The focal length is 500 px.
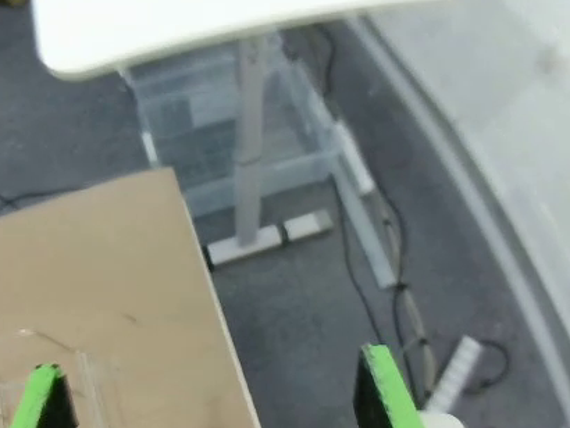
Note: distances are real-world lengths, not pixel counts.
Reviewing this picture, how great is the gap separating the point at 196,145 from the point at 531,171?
0.914 metres

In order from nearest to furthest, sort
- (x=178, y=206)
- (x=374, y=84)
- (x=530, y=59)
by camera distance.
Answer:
(x=178, y=206) → (x=530, y=59) → (x=374, y=84)

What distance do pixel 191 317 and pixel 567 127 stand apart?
101.2 centimetres

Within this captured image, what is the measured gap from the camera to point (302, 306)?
1.261 metres

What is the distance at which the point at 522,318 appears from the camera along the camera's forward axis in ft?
4.215

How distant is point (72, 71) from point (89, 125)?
3.608 feet

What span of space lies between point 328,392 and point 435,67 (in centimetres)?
96.4

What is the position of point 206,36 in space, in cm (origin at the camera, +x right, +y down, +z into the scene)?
(-9.3, -22.1, 59.7)

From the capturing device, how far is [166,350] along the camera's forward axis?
1.349ft

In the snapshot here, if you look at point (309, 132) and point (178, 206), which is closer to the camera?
point (178, 206)

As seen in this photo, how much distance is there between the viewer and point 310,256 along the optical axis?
1.337 meters

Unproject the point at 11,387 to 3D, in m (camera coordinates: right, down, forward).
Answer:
(-0.235, 0.148, 0.374)

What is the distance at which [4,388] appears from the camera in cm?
37.2

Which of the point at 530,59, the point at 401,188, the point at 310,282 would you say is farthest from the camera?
the point at 401,188

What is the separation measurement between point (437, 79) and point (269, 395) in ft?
3.313

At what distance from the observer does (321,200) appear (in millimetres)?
1428

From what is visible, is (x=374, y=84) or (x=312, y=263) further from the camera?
(x=374, y=84)

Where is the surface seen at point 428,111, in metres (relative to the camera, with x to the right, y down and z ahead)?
(0.464, -0.330, 1.564)

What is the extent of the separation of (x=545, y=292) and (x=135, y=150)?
4.303ft

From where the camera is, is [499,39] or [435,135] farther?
[435,135]

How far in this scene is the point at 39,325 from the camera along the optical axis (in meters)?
0.408

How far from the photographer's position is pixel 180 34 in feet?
1.920

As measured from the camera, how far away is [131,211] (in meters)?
0.486
